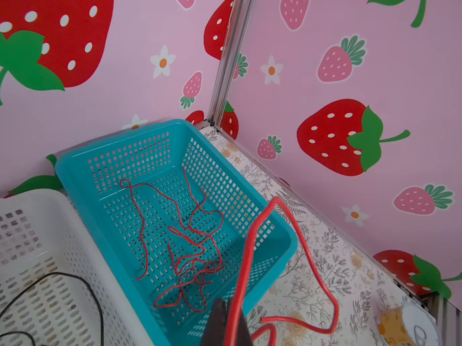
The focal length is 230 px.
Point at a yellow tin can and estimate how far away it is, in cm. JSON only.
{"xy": [406, 324], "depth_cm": 39.7}
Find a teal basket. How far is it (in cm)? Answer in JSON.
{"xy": [145, 155], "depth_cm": 47.3}
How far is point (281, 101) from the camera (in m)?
0.572
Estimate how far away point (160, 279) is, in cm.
38.7
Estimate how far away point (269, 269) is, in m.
0.343
